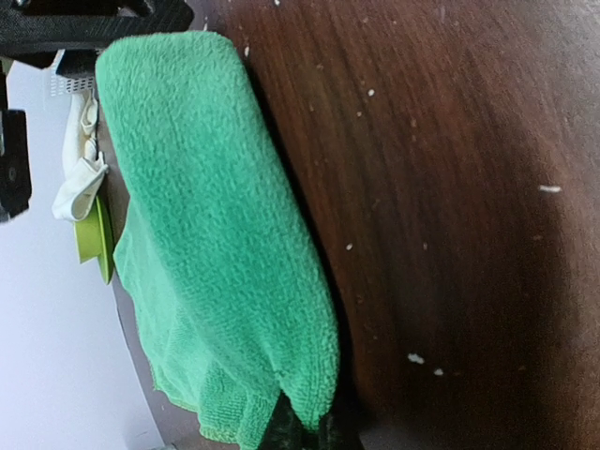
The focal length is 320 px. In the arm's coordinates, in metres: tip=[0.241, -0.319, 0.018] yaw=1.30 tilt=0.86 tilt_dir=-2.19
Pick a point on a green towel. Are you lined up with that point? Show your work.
Green towel: at (217, 260)
Going straight down, the gripper lands at: (330, 387)
Error right in the picture ≈ -0.015 m
Error up in the picture ≈ 0.047 m
Picture right, in the arm's axes = (cos(yaw), sin(yaw)) = (cos(1.30), sin(1.30)) = (0.267, 0.964)
Picture up, in the arm's axes = (-sin(yaw), cos(yaw)) = (-0.964, 0.267)
Move = error right × picture right + error up × picture up = -0.015 × (0.267, 0.964) + 0.047 × (-0.964, 0.267) = (-0.049, -0.002) m
New position = tip + move = (0.241, -0.319) + (-0.049, -0.002) = (0.192, -0.321) m
Distance to move = √((-0.049)² + (-0.002)²) = 0.049 m
Lined up (within 0.02 m)? 0.049 ≥ 0.02, so no
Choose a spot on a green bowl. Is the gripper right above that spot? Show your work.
Green bowl: at (92, 232)
Going straight down, the gripper lands at: (330, 387)
Error right in the picture ≈ -0.435 m
Error up in the picture ≈ 0.006 m
Picture right, in the arm's axes = (cos(yaw), sin(yaw)) = (cos(1.30), sin(1.30)) = (0.267, 0.964)
Picture up, in the arm's axes = (-sin(yaw), cos(yaw)) = (-0.964, 0.267)
Move = error right × picture right + error up × picture up = -0.435 × (0.267, 0.964) + 0.006 × (-0.964, 0.267) = (-0.122, -0.418) m
New position = tip + move = (0.241, -0.319) + (-0.122, -0.418) = (0.119, -0.737) m
Distance to move = √((-0.122)² + (-0.418)²) = 0.435 m
Lined up (within 0.02 m)? 0.435 ≥ 0.02, so no
